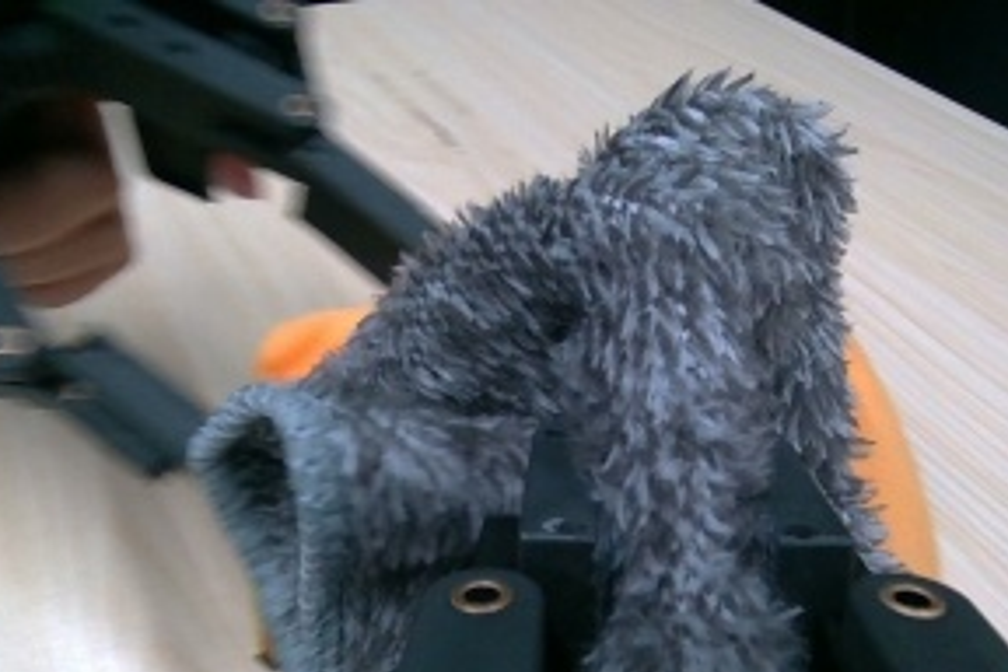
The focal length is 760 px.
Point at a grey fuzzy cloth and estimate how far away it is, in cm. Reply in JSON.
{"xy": [659, 351], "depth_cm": 8.3}
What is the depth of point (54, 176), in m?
0.17
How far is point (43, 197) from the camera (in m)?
0.17
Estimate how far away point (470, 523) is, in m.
0.09
